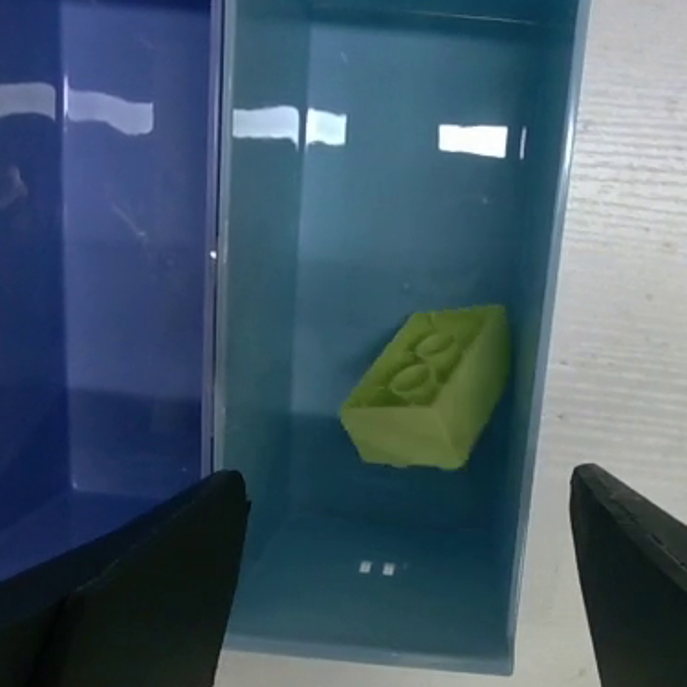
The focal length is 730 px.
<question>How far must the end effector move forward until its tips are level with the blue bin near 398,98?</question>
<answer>~0.123 meters</answer>
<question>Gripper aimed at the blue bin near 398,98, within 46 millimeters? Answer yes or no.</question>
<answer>Yes</answer>
